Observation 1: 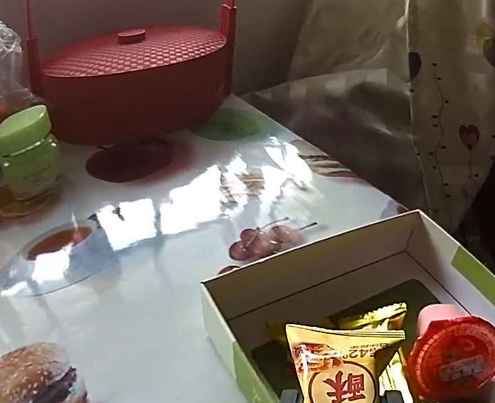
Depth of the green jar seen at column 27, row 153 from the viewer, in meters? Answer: 0.310
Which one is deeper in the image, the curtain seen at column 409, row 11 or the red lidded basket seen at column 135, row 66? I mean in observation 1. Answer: curtain
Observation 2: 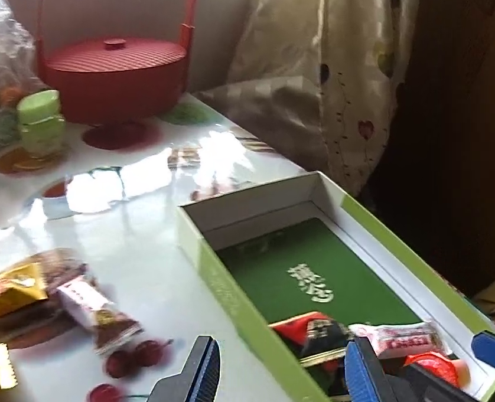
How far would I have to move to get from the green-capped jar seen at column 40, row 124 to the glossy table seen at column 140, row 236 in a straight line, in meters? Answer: 0.192
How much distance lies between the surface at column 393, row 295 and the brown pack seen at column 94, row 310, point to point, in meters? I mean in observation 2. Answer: 0.228
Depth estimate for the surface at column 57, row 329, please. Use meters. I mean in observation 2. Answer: 0.209
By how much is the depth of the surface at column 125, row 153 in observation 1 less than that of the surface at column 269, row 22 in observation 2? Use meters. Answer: 0.350
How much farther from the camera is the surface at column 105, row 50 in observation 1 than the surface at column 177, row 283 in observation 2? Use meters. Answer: 0.156
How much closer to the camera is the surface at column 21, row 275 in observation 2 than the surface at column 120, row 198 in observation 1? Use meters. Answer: 0.100
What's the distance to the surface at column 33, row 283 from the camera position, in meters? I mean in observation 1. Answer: 0.247
